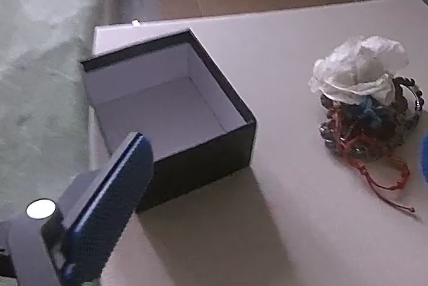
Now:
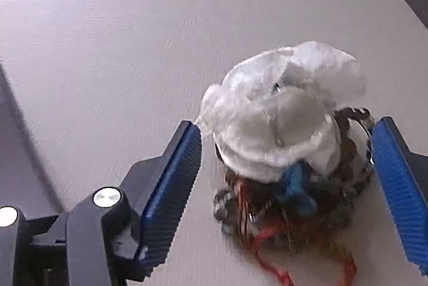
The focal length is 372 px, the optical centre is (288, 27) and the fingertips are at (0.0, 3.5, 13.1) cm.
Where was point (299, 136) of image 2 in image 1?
[369, 80]
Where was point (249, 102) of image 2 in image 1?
[340, 64]
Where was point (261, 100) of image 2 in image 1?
[347, 63]
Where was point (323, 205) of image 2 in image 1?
[386, 124]
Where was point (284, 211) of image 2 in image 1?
[362, 129]
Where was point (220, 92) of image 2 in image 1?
[323, 61]
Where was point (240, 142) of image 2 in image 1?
[336, 84]
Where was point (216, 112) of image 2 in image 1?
[322, 71]
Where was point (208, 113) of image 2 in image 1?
[318, 73]
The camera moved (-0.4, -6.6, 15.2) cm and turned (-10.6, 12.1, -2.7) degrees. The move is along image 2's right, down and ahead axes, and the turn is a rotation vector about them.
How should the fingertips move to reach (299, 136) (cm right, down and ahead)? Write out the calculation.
Match in image 1: (369, 80)
Lens distortion: small
With the camera's turn undone = (369, 80) rotated by (10.6, -12.1, 2.7) degrees = (288, 12)
Disparity in y = 12 - 136 = -124 px
Pixels from centre = 12 - 27 = -15 px
Depth = (focal length * move down - pixels from centre * move ahead) / disparity = (372 * (-6.6) - (-15) * 15.2) / (-124) = (-2455.2 - (-228)) / (-124) = -2227.2 / (-124) = 18.0 cm
Right of the camera = (x - centre x) * depth / focal length = (299 - 288) * 18.0 / 372 = 0.5 cm
Down from the camera = (y - centre y) * depth / focal length = (136 - 27) * 18.0 / 372 = 5.3 cm
From the fingertips = (right, down, depth) - fingertips = (0.5, 5.3, 18.0) - (0.0, 3.5, 13.1) = (0.5, 1.8, 4.9) cm
Between the fingers? no
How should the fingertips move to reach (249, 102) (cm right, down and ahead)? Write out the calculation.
Match in image 1: (340, 64)
Lens distortion: small
With the camera's turn undone = (340, 64) rotated by (10.6, -12.1, 2.7) degrees = (261, -5)
Disparity in y = -5 - 102 = -107 px
Pixels from centre = -5 - 27 = -32 px
Depth = (focal length * move down - pixels from centre * move ahead) / disparity = (372 * (-6.6) - (-32) * 15.2) / (-107) = (-2455.2 - (-486.4)) / (-107) = -1968.8 / (-107) = 18.4 cm
Right of the camera = (x - centre x) * depth / focal length = (249 - 288) * 18.4 / 372 = -1.9 cm
Down from the camera = (y - centre y) * depth / focal length = (102 - 27) * 18.4 / 372 = 3.7 cm
From the fingertips = (right, down, depth) - fingertips = (-1.9, 3.7, 18.4) - (0.0, 3.5, 13.1) = (-1.9, 0.2, 5.3) cm
Between the fingers? no
